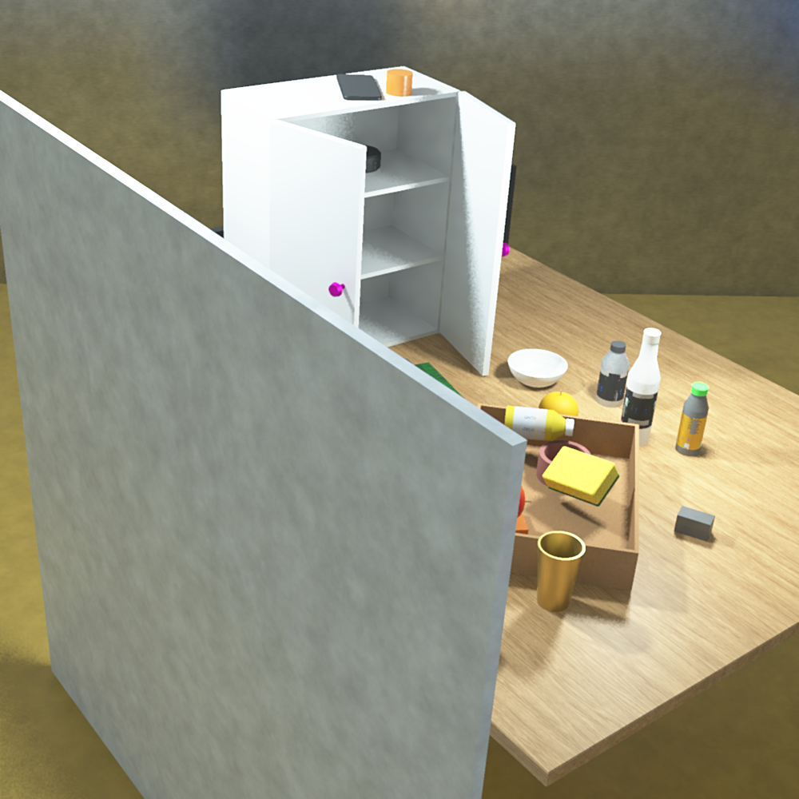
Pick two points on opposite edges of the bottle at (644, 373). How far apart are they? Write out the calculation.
Physical size ~ 18.9 cm
Endpoints: (635, 423), (653, 328)
Size in the image = sqrt((653 - 635)**2 + (423 - 328)**2) = 97 px
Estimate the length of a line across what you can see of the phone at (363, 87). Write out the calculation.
Physical size ~ 7.5 cm
Endpoints: (339, 87), (377, 87)
Size in the image = 377 - 339 = 38 px
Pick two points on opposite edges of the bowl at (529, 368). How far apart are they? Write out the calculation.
Physical size ~ 11.7 cm
Endpoints: (510, 368), (566, 368)
Size in the image = 566 - 510 = 56 px
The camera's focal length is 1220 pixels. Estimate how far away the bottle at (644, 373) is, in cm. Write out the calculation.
Distance = focal length * physical size / size in the image = 1220 * 18.9 / 97 = 237.7 cm
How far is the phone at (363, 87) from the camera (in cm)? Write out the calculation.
Distance = focal length * physical size / size in the image = 1220 * 7.5 / 38 = 240.8 cm
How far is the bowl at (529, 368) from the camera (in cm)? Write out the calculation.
Distance = focal length * physical size / size in the image = 1220 * 11.7 / 56 = 254.9 cm
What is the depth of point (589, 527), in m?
2.092
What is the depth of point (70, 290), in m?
2.107
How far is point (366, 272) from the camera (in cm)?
251.2
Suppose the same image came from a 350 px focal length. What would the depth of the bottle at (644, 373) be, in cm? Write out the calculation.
Distance = focal length * physical size / size in the image = 350 * 18.9 / 97 = 68.2 cm
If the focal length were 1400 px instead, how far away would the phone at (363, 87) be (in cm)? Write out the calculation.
Distance = focal length * physical size / size in the image = 1400 * 7.5 / 38 = 276.3 cm
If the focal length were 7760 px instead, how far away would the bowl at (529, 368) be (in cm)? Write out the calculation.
Distance = focal length * physical size / size in the image = 7760 * 11.7 / 56 = 1621.3 cm
